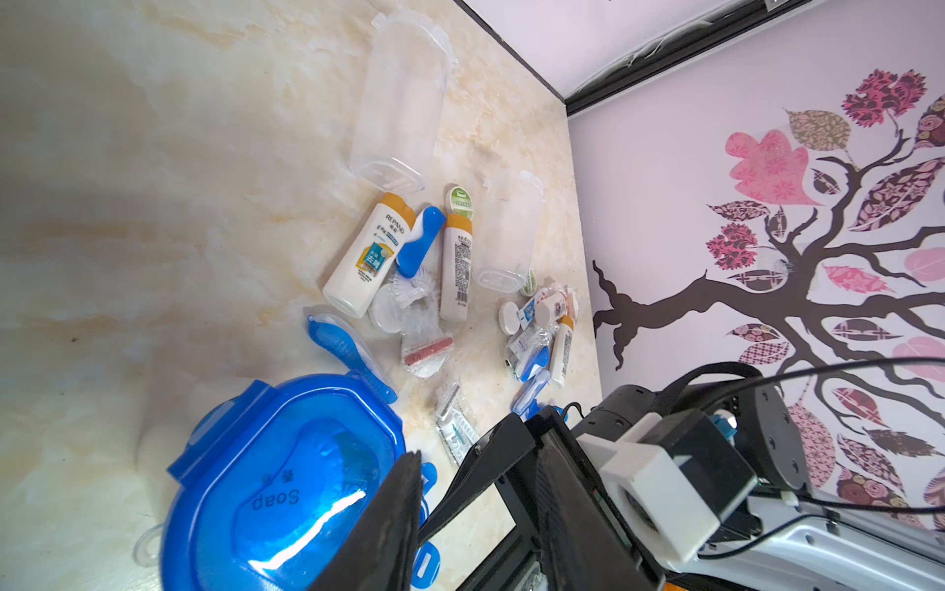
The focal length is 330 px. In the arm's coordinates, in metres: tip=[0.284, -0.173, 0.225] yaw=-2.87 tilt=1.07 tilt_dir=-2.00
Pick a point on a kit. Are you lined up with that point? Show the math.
Kit: pixel (276, 499)
Going straight down, the gripper lands at: (345, 441)
Error right in the image ≈ -0.024 m
Error up in the image ≈ -0.015 m
Image right, in the arm's axes = (cos(yaw), sin(yaw)) = (cos(-2.87), sin(-2.87)) = (-0.963, -0.268)
Image up, in the arm's axes = (-sin(yaw), cos(yaw)) = (0.268, -0.963)
Move = error right · image right + error up · image up = -0.024 · (-0.963, -0.268) + (-0.015) · (0.268, -0.963) = (0.019, 0.021) m
New position = tip + move = (0.284, -0.173) + (0.019, 0.021) = (0.303, -0.152) m
Length of the move = √(0.019² + 0.021²) = 0.028 m
Lined up (within 0.02 m)? 0.028 ≥ 0.02, so no
